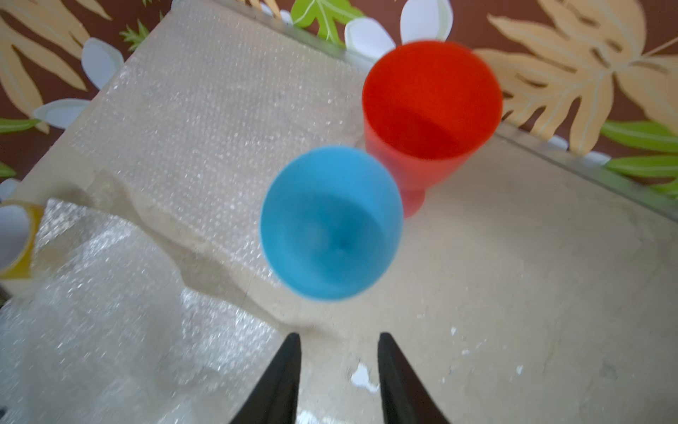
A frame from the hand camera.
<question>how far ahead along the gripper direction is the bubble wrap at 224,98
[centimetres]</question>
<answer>33 cm</answer>
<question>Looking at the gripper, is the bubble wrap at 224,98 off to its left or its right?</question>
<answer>Left</answer>
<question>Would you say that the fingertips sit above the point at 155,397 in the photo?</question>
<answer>Yes</answer>
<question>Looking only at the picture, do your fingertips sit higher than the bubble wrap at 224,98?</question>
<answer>No</answer>
